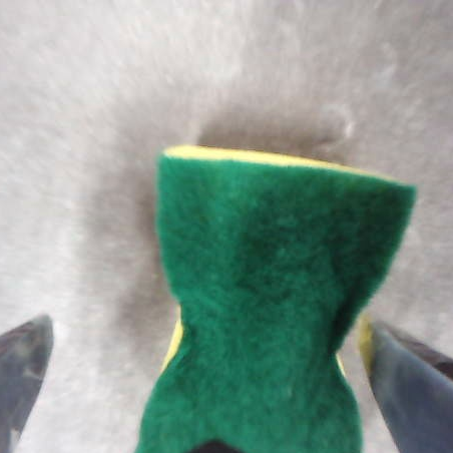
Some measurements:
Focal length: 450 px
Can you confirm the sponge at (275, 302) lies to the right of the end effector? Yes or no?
yes
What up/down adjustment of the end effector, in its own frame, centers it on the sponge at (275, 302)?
up: 13 millimetres
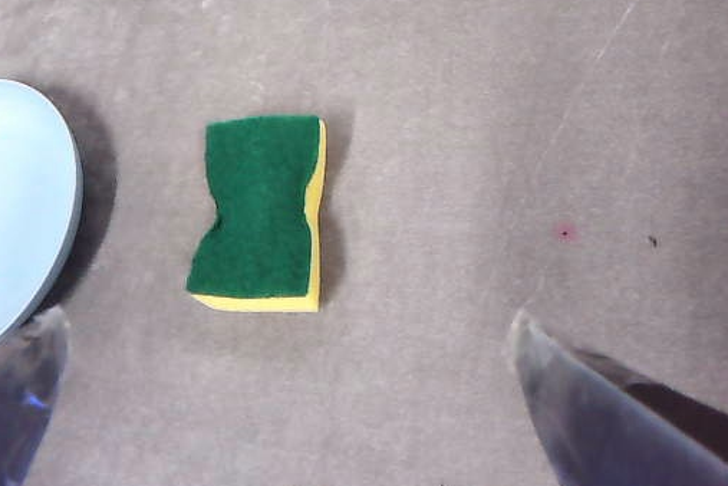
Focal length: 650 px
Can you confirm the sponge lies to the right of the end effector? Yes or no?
no
